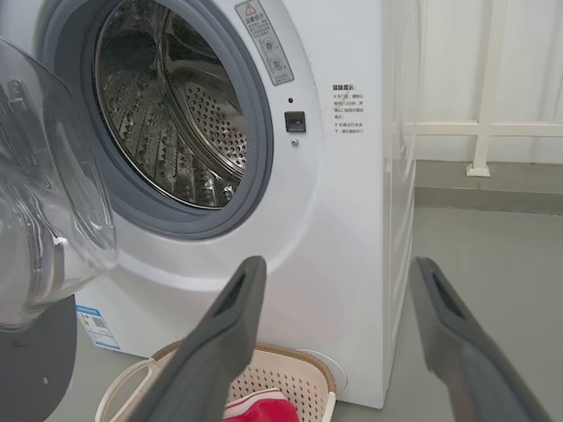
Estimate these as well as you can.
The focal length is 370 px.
Prompt: Judging from the image, how far is the washing machine located at [341, 239] from pixel [519, 201]? (Unit: centimetres)
Response: Around 92 cm.

Prompt: Is pixel [344, 7] further back in the scene than the washing machine located at [341, 239]? Write 1 for yes and 0 for no.
Response: 0

Prompt: Which has more distance from the camera: pixel [309, 84] or pixel [547, 140]?
Response: Pixel [547, 140].

Prompt: Which sits closer to the camera, pixel [517, 246] or pixel [230, 7], in this frame?
Response: Pixel [230, 7].

Prompt: From the camera's viewpoint, is pixel [519, 201] closer in than pixel [255, 45]? Write 1 for yes and 0 for no.
Response: 0

